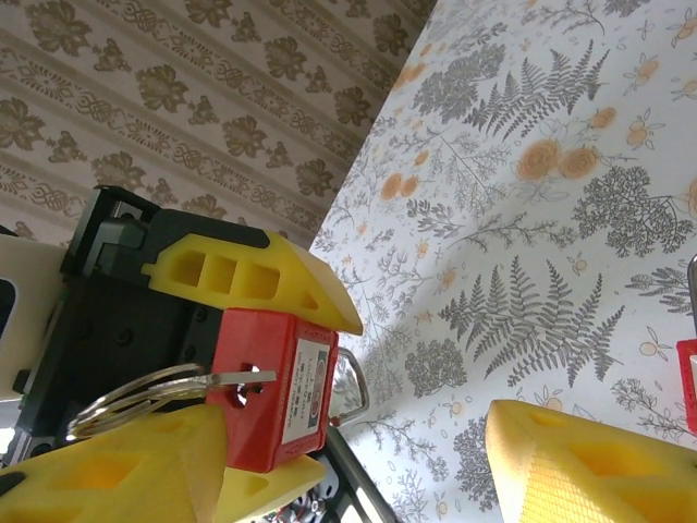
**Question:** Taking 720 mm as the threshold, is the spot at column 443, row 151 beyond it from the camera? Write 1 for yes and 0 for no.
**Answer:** 0

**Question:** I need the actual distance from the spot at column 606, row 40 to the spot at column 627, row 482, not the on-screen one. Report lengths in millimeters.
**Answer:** 417 mm

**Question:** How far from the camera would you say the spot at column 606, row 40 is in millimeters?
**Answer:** 363 mm

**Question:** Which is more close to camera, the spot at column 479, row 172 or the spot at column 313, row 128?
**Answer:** the spot at column 479, row 172

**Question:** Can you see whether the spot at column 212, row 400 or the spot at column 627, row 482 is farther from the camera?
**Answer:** the spot at column 212, row 400

